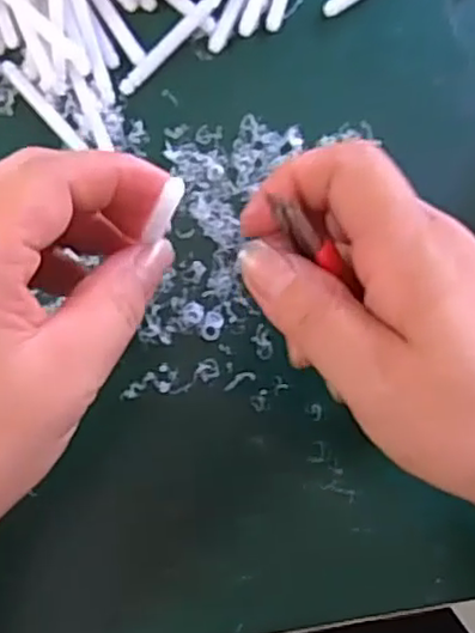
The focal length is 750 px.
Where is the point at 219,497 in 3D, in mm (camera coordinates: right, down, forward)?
(-8, 80, 323)

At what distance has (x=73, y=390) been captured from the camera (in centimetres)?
23.0

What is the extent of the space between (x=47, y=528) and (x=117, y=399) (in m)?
0.064

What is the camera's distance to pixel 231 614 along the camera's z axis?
314mm

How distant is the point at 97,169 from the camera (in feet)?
0.752

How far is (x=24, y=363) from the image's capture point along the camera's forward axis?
219mm

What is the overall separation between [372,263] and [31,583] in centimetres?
19.6

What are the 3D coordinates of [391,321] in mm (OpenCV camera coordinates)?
(46, 2, 231)

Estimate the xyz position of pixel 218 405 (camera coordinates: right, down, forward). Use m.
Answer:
(-0.009, 0.040, 0.330)

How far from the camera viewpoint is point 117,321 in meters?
0.238

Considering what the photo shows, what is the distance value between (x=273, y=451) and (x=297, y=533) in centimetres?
3.7

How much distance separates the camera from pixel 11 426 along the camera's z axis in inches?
8.62

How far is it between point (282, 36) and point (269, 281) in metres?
0.164

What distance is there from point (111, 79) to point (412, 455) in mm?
218

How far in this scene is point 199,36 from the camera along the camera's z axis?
35.6cm

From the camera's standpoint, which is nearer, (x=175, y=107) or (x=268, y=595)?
(x=268, y=595)

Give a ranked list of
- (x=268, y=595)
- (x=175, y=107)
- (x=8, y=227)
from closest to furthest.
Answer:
(x=8, y=227) → (x=268, y=595) → (x=175, y=107)

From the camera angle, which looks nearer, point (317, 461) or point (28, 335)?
point (28, 335)

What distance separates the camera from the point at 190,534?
1.045 ft

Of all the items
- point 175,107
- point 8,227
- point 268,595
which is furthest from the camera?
point 175,107

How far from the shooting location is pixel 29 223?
0.213 metres

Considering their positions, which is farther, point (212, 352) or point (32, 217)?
point (212, 352)

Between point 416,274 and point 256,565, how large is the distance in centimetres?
15.7
